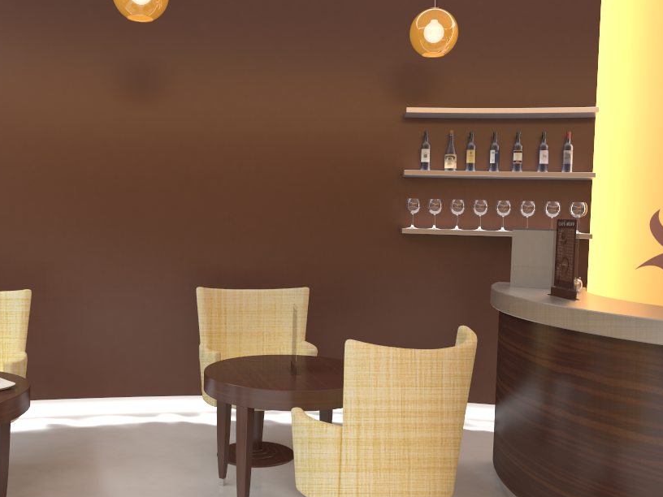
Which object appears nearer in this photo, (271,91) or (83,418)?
(83,418)

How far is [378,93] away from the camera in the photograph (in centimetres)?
545

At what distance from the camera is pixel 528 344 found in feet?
11.7

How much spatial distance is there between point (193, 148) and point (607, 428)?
345 centimetres

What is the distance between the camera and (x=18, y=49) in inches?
194

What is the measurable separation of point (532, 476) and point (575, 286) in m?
0.94

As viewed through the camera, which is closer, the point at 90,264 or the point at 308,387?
the point at 308,387

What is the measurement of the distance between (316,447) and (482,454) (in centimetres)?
215

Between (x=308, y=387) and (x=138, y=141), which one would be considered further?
(x=138, y=141)

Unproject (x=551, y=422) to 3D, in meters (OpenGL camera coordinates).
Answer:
(1.02, -0.81, -3.38)

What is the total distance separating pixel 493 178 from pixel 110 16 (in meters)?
3.01

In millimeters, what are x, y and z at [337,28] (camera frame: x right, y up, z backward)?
(44, 1651, -5422)

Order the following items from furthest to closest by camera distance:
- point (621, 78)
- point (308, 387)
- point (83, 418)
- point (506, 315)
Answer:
point (621, 78), point (83, 418), point (506, 315), point (308, 387)

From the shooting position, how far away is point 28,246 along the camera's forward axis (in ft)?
16.5

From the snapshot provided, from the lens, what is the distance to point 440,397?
2.71 m

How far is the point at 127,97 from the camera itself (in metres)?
5.18

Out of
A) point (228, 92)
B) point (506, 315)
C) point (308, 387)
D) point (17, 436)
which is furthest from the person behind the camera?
point (228, 92)

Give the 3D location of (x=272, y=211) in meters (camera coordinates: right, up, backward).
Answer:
(-0.45, 0.28, -5.43)

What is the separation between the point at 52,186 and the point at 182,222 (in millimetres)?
948

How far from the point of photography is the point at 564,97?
17.4 ft

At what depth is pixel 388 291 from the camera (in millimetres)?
5508

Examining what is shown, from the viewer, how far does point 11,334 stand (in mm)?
3976

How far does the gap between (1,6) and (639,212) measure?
5.02 meters
